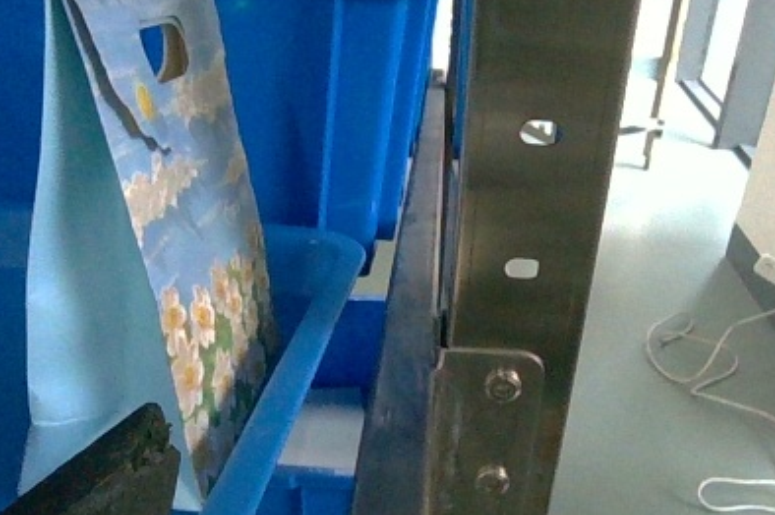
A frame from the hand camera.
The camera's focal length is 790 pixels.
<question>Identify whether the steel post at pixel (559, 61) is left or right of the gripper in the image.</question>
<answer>right</answer>
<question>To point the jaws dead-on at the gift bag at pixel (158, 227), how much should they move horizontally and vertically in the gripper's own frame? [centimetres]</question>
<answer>left 9.1 cm / down 3.8 cm</answer>
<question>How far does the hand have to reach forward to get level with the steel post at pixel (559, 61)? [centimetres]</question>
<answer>15.6 cm</answer>
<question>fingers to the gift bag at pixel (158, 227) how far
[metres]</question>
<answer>0.160 m</answer>
